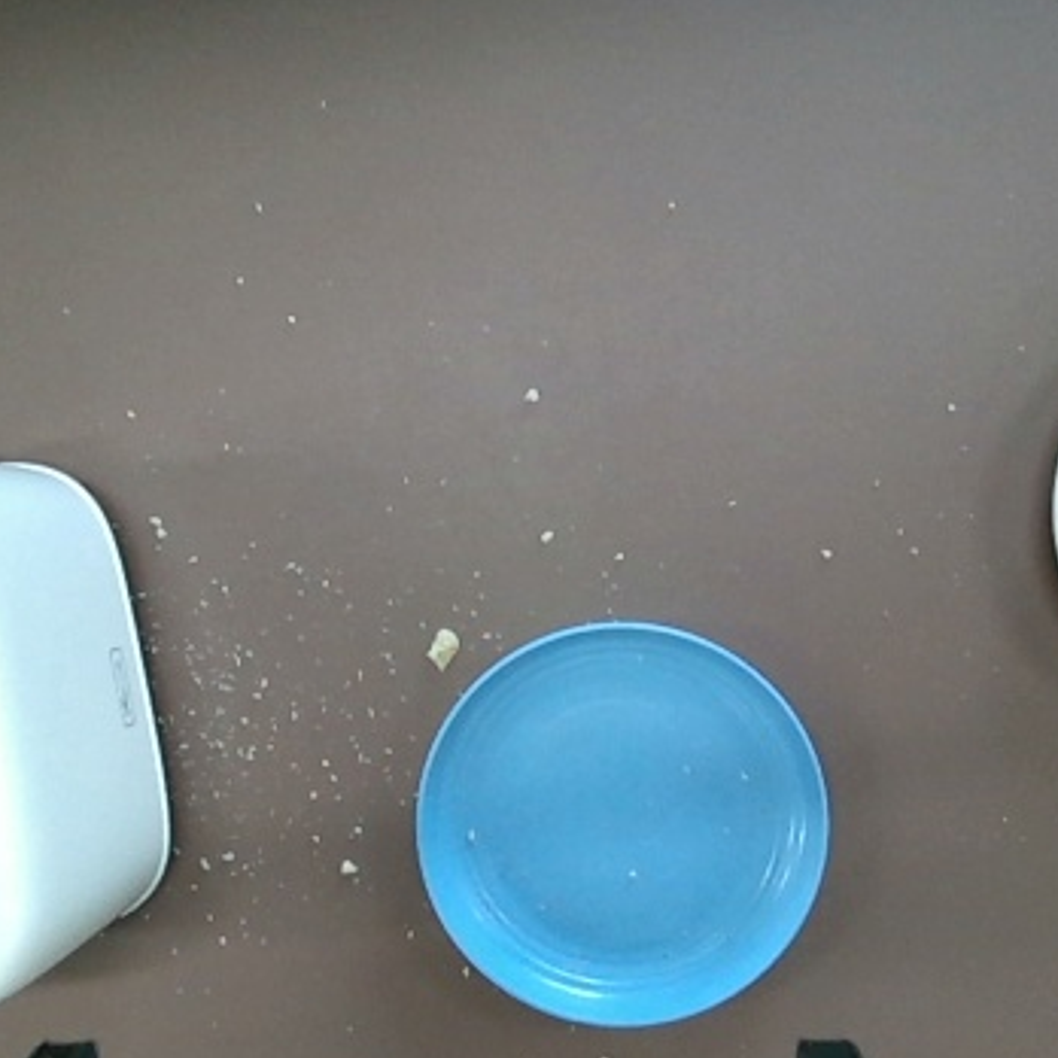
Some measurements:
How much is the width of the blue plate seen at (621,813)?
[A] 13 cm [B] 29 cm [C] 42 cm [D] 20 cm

[D]

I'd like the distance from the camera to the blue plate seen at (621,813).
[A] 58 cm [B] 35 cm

[A]

